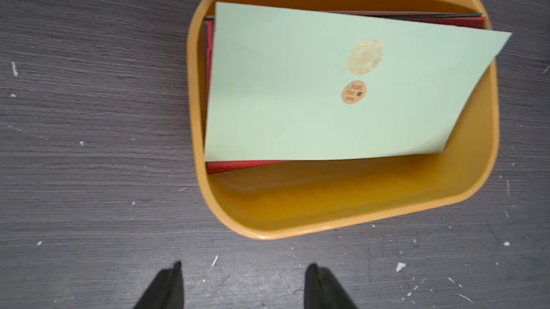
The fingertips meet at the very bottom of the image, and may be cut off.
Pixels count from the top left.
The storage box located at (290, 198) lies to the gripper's right.
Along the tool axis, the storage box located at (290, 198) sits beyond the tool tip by 125 millimeters.
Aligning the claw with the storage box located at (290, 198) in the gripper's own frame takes 42 millimeters right and 76 millimeters down.
